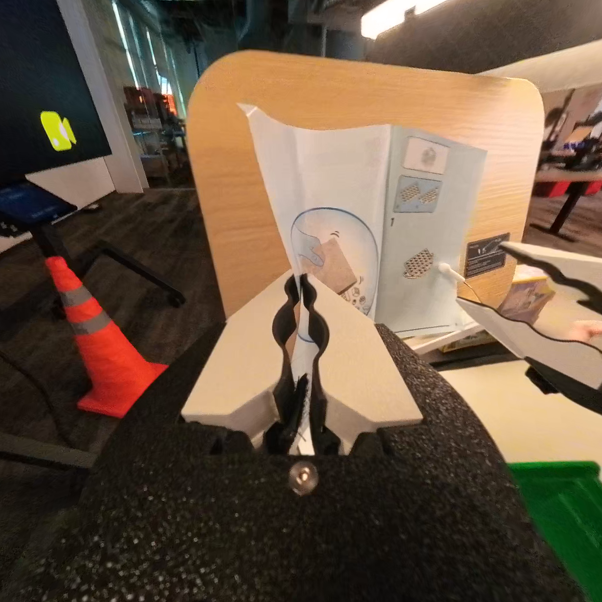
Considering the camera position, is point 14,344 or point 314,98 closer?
point 314,98

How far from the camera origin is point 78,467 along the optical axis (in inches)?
33.10

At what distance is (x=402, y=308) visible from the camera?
242 millimetres

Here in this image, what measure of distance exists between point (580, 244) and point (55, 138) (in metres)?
4.496

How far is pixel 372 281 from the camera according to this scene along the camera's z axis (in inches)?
7.71

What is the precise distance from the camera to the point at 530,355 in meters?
0.190

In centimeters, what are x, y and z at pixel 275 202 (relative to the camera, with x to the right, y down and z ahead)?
(-1.1, -4.5, 11.6)

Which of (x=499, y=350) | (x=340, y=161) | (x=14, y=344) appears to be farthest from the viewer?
(x=14, y=344)

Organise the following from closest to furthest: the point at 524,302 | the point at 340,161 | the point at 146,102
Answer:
1. the point at 340,161
2. the point at 524,302
3. the point at 146,102

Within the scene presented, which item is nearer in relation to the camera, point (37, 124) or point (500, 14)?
point (500, 14)

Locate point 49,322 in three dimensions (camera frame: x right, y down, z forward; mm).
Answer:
(-1620, 137, 1640)

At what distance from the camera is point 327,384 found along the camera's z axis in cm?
7.3

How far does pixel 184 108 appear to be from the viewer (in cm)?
492.2

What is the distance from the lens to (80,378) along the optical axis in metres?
1.301

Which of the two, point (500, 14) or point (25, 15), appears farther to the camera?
point (25, 15)

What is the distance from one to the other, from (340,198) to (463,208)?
0.150 metres

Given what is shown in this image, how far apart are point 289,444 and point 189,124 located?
0.635 ft

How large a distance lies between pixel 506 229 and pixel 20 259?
3.413m

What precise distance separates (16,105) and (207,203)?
1400mm

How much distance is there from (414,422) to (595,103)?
762.5 centimetres

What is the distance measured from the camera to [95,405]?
3.722 ft

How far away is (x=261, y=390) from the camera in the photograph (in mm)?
70

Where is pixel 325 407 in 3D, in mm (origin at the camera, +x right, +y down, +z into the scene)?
(7, 30, 71)
